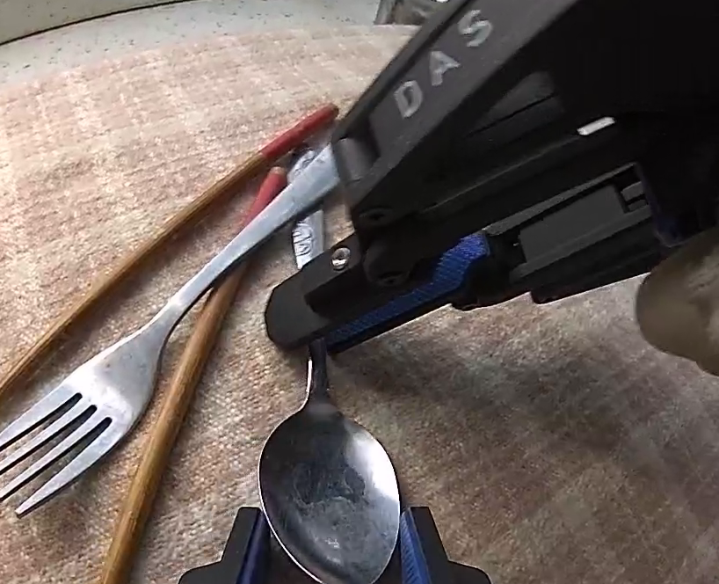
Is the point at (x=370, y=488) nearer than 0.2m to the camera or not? yes
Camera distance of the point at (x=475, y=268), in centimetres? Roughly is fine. 13
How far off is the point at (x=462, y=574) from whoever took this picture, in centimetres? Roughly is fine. 9
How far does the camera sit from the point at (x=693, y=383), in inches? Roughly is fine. 7
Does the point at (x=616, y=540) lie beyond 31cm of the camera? no
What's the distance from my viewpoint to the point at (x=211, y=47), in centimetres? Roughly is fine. 24
